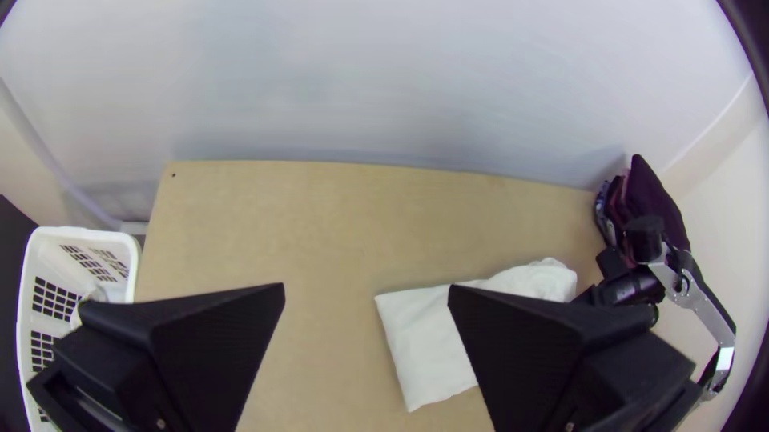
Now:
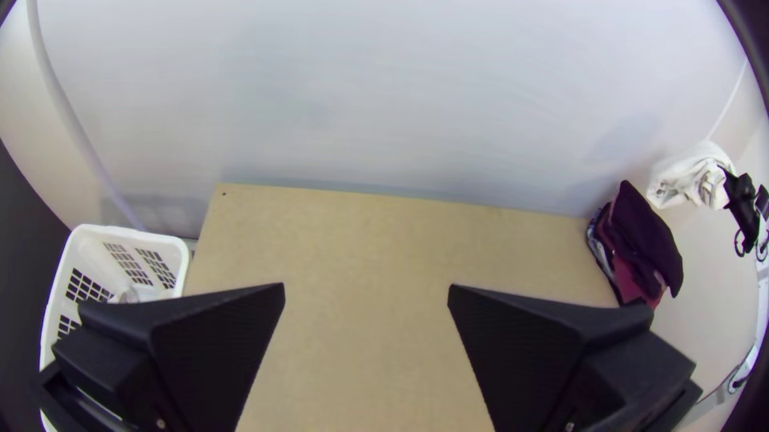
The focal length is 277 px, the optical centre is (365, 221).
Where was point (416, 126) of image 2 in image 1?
[404, 79]
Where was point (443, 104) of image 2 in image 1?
[439, 52]
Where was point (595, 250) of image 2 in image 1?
[604, 230]
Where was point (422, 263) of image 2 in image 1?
[414, 250]
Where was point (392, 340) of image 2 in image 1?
[381, 349]
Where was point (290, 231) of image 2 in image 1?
[250, 217]
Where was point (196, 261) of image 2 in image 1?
[146, 261]
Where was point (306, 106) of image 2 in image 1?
[262, 58]
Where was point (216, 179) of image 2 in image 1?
[170, 157]
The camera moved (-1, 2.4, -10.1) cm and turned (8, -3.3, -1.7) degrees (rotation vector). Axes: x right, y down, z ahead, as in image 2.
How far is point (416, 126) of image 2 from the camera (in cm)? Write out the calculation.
In image 1: (404, 79)
Lens distortion: too large to triangulate
Depth by eye ≈ 47.6 cm
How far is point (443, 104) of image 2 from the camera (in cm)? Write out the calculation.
In image 1: (439, 52)
Lens distortion: too large to triangulate
Depth by eye ≈ 43.4 cm
